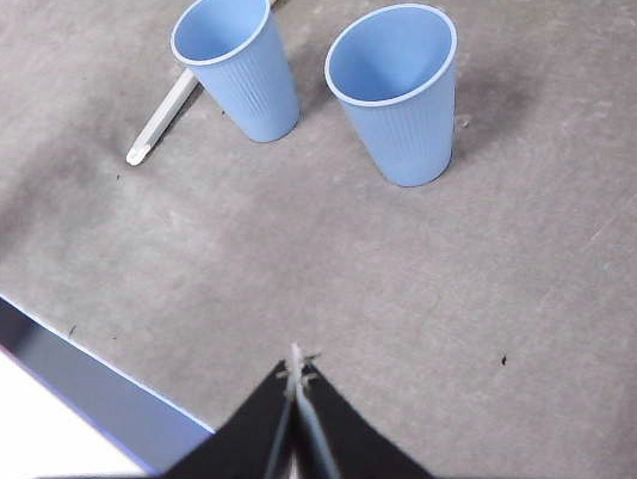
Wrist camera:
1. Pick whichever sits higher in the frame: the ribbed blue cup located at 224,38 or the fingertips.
the ribbed blue cup located at 224,38
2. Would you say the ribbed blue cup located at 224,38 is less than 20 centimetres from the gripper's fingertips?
nope
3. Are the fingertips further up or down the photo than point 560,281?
down
